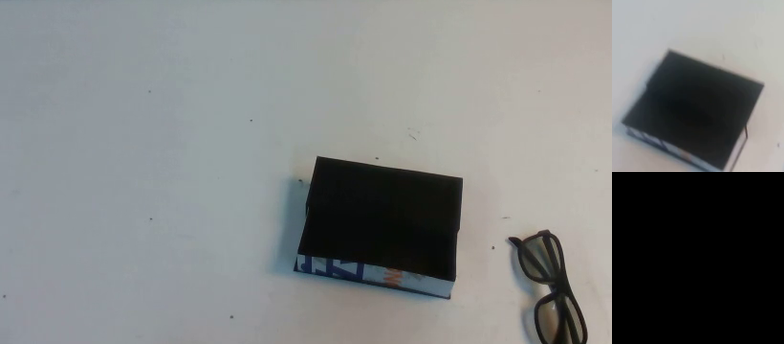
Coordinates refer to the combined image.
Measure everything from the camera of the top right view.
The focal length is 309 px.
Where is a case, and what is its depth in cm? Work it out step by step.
Pixel: (695, 107)
Edge pixels: (646, 87), (747, 134)
Span in the image = sqrt((747 - 646)**2 + (134 - 87)**2) = 111 px
True span ~ 16.6 cm
Depth = focal length * true span / span in the image = 309 * 16.6 / 111 = 46.2 cm
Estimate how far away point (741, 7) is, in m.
0.612
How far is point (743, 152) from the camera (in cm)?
43.6
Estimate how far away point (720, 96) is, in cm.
44.6
